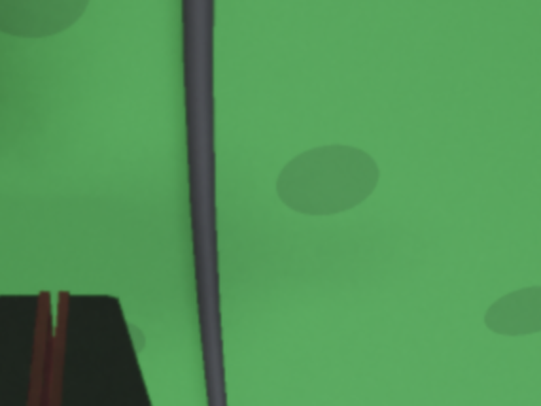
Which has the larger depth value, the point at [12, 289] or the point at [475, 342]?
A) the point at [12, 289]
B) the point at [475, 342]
B
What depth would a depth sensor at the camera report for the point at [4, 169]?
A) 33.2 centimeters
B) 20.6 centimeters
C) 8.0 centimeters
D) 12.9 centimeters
D
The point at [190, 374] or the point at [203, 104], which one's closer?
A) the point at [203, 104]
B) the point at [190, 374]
A
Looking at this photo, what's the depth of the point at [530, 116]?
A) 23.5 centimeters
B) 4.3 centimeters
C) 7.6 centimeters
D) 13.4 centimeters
D
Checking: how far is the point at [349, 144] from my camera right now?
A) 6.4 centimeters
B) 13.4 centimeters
B
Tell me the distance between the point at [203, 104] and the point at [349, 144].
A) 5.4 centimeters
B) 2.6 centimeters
B
